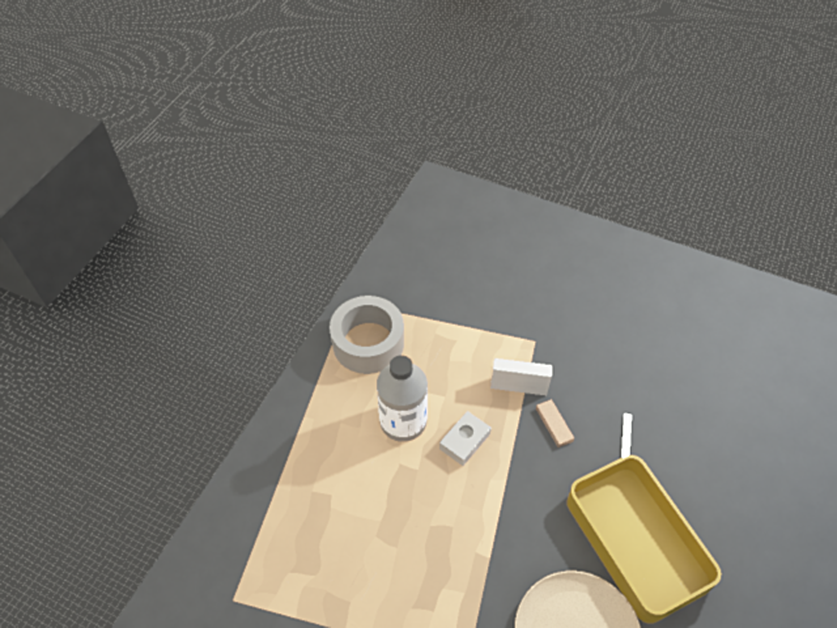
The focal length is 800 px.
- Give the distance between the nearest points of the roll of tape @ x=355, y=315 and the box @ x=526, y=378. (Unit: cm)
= 14
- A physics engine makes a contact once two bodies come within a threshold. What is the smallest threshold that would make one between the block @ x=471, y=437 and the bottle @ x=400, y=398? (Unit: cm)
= 3
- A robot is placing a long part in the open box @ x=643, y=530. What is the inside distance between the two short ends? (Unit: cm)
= 18
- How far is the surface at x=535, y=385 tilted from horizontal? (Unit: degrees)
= 90
